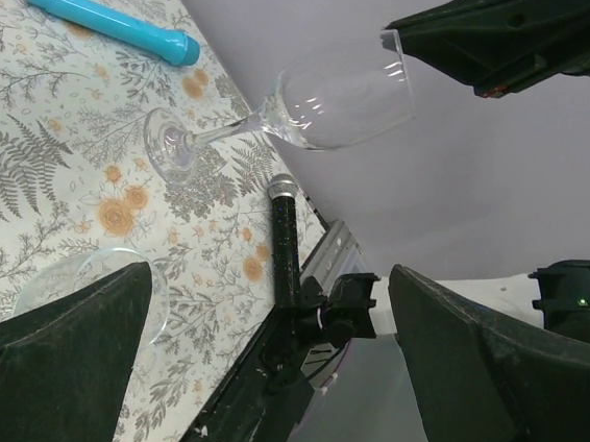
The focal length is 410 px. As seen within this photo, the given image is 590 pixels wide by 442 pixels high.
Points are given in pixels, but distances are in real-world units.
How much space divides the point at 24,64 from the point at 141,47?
0.17m

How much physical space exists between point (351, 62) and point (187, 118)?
0.40 m

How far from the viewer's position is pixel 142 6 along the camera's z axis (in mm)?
623

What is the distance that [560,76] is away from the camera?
0.58 metres

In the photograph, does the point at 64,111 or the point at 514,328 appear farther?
the point at 64,111

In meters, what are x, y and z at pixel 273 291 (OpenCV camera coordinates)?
(-0.033, 0.109, 0.631)

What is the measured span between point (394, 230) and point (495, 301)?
36.7 centimetres

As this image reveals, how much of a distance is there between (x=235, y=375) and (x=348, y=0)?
58.3 centimetres

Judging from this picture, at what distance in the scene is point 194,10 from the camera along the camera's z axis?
0.75 metres

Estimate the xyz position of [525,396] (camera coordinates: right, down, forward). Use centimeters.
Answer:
(4.0, 3.0, 7.1)

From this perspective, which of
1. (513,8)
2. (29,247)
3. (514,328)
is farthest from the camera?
(29,247)

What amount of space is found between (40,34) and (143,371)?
0.41 m

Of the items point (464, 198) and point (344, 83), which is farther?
point (464, 198)

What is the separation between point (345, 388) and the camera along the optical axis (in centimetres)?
68.7

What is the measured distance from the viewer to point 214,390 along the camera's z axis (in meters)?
0.49

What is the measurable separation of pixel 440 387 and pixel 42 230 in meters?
0.41

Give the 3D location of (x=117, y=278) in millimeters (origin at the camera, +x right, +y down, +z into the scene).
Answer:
(-54, 18, 121)

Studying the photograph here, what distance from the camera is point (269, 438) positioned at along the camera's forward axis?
0.53m

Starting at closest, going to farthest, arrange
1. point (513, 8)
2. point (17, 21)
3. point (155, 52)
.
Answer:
point (513, 8), point (17, 21), point (155, 52)

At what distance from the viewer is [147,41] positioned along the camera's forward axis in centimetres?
56.7

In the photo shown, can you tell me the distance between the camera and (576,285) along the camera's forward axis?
45.0 cm

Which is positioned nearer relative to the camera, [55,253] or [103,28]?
[55,253]

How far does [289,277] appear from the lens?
0.62 m
